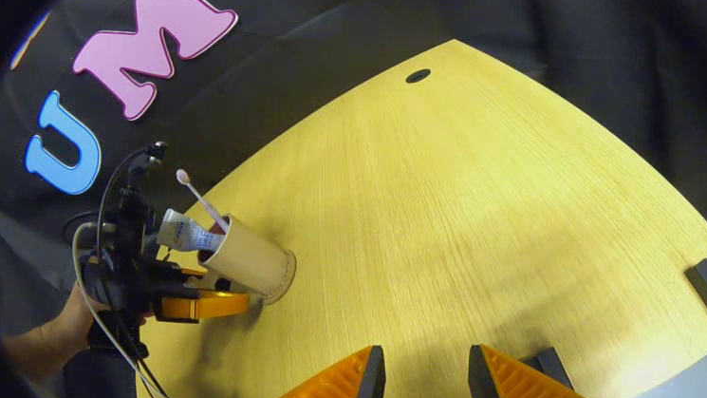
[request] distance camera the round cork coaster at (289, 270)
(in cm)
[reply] Estimated at 39.5cm.
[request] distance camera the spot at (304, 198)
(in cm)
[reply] Estimated at 49.3cm.
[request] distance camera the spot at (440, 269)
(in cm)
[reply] Estimated at 25.9cm.
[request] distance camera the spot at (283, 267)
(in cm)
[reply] Estimated at 39.4cm.
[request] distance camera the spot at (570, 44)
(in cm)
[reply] Estimated at 40.2cm.
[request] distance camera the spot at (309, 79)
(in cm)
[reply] Estimated at 65.3cm.
